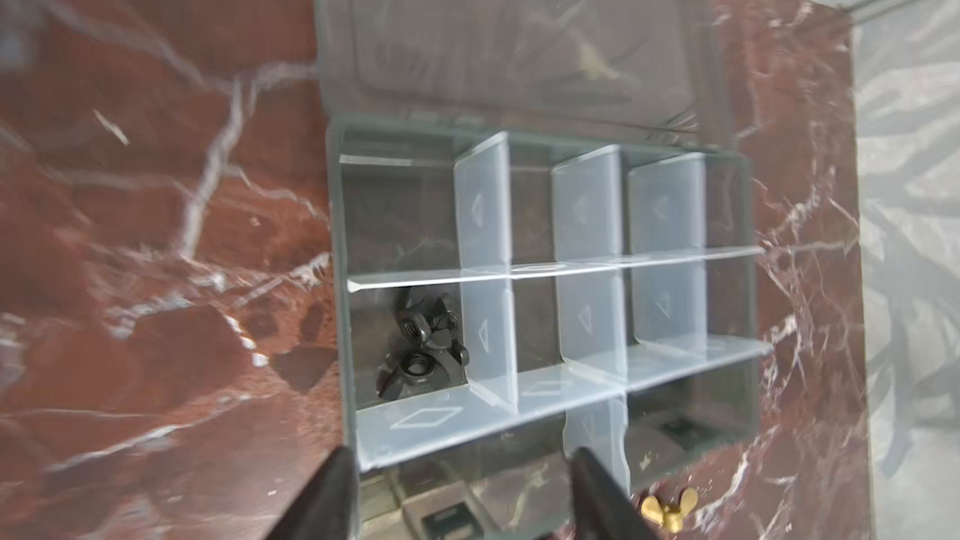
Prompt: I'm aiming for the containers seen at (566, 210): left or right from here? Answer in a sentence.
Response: The containers seen at (566, 210) is positioned to the gripper's right.

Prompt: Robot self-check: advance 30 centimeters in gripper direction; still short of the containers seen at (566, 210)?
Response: No

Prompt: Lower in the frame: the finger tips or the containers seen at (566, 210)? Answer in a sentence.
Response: The finger tips are lower in the frame.

